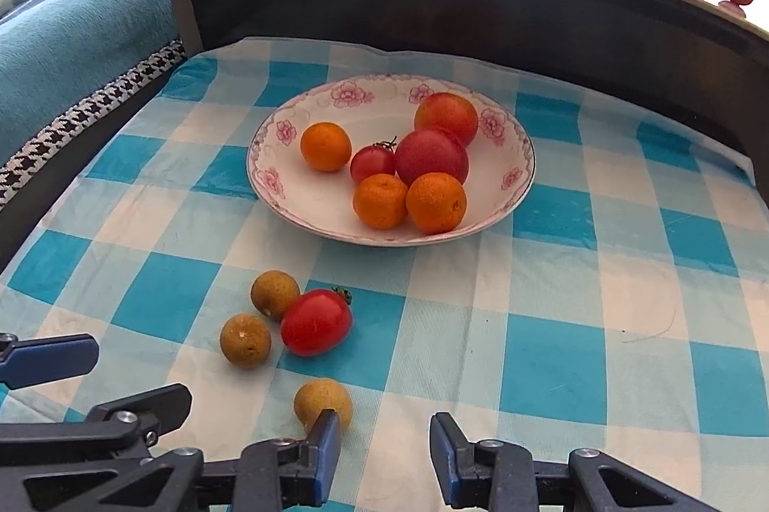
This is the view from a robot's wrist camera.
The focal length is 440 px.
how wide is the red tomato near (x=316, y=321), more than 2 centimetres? yes
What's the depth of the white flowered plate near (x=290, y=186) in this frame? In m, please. 0.273 metres
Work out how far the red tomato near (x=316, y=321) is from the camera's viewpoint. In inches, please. 8.2 inches
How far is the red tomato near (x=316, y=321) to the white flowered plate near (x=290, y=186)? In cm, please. 11.2 centimetres
